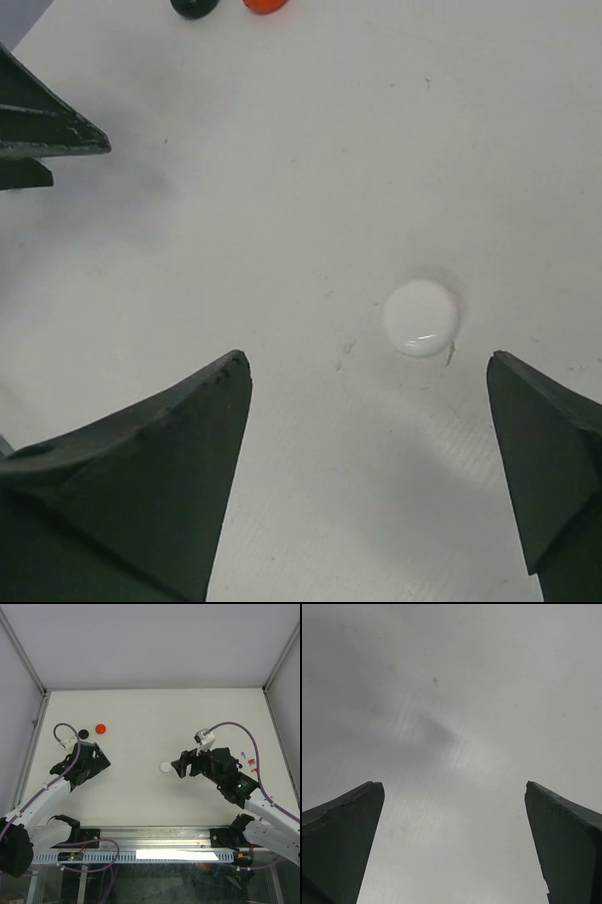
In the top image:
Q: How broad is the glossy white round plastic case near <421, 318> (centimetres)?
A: 4.9 centimetres
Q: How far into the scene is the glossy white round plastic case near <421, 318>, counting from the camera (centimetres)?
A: 30.5 centimetres
